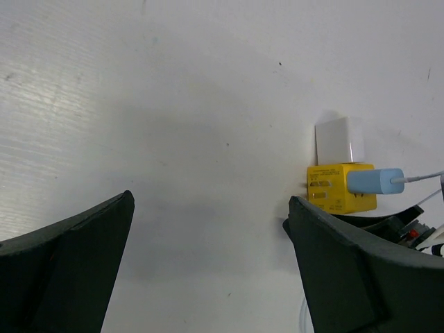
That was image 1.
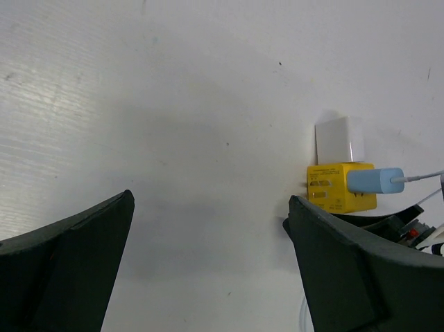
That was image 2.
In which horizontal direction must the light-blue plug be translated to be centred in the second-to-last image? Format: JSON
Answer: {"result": "left"}
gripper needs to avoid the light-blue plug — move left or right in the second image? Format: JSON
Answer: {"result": "left"}
